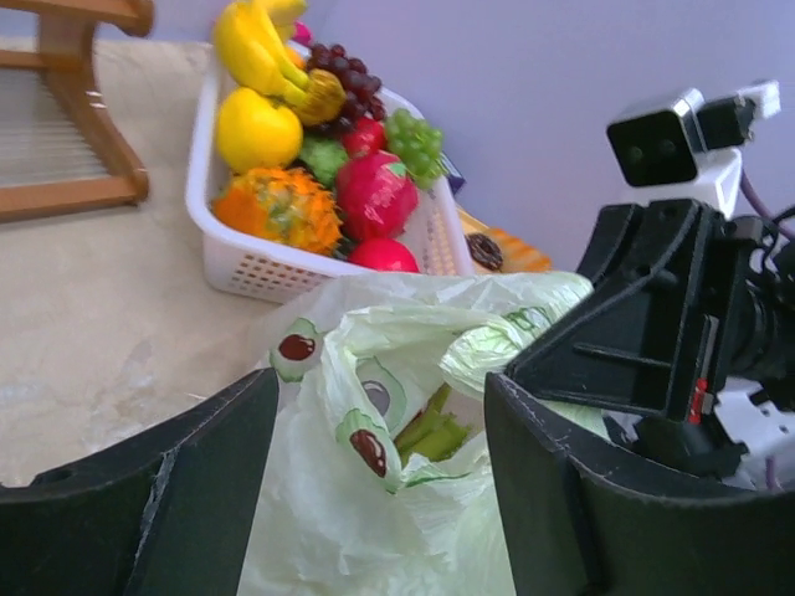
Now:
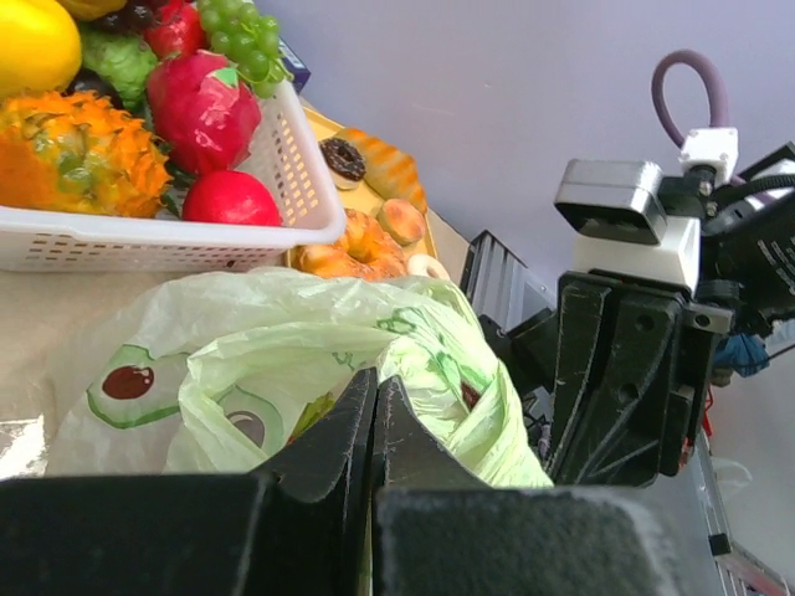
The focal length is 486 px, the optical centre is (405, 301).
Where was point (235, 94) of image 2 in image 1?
[401, 182]
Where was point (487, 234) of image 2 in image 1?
hidden
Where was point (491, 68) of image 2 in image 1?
hidden
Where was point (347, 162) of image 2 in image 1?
[487, 254]
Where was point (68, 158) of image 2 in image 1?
[277, 207]
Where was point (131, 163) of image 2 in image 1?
[316, 217]
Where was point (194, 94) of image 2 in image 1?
[370, 180]
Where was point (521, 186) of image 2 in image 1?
hidden
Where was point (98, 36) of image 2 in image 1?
[312, 138]
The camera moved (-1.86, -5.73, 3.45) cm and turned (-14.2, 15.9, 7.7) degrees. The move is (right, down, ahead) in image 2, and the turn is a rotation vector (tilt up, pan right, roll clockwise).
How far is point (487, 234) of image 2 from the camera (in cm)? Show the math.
In image 1: hidden, so can't triangulate
Depth ≈ 78.8 cm
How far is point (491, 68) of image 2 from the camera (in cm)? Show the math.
In image 1: hidden, so can't triangulate
Depth ≈ 63.2 cm
